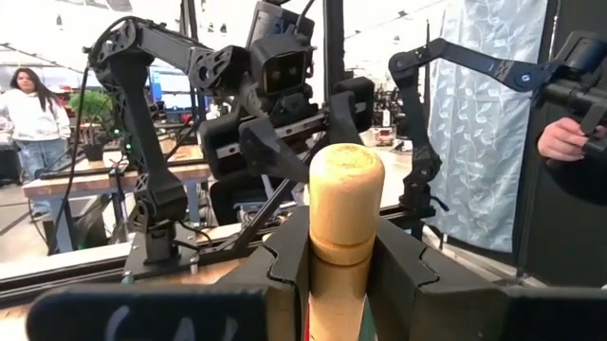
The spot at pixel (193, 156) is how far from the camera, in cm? It's roughly 191.2 cm from the lens.
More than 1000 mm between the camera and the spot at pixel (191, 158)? yep
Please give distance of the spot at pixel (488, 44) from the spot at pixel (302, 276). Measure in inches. About 90.1 in.
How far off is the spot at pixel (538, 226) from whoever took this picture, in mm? Somewhere near 1789 mm.
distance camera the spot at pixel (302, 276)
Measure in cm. Approximately 7.2 cm.
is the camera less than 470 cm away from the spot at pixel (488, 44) yep
